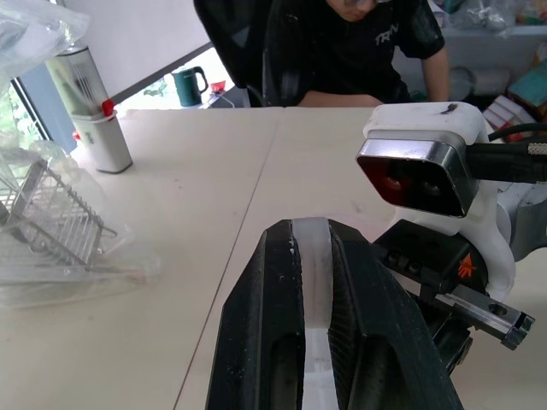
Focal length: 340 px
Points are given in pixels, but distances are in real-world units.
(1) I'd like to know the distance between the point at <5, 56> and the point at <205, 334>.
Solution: around 28.3 cm
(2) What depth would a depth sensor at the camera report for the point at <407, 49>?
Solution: around 94.6 cm
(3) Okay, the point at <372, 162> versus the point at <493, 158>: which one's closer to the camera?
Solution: the point at <493, 158>
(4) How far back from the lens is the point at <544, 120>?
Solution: around 132.4 cm
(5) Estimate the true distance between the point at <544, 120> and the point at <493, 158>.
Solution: around 159.9 cm
